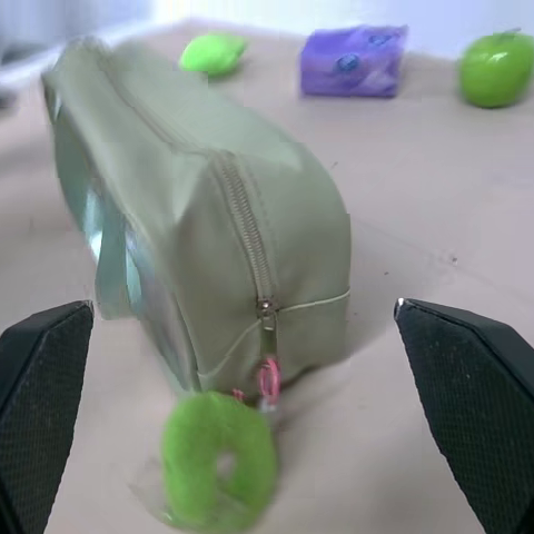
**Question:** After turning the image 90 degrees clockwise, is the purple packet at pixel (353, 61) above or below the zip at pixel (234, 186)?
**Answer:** below

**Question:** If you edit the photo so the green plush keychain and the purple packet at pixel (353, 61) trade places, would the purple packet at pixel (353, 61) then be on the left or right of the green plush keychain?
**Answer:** left

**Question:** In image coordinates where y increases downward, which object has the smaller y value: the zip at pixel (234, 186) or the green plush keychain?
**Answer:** the green plush keychain

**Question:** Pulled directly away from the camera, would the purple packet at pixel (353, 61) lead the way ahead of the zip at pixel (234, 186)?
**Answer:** yes

